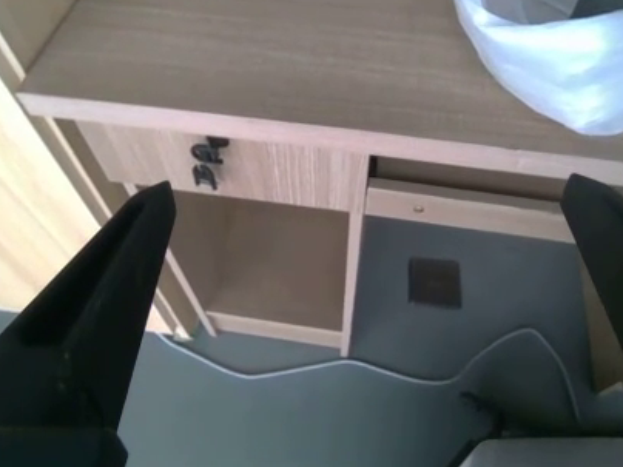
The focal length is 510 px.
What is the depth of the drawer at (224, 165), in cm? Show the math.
Physical size ~ 27.9 cm
Edges: (91, 149), (364, 183)
Apparent size = sqrt((364 - 91)**2 + (183 - 149)**2) = 275 px
Distance = focal length * physical size / apparent size = 510 * 27.9 / 275 = 51.7 cm
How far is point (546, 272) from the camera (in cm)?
112.3
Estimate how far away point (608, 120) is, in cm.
40.2
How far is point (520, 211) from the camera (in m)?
0.504
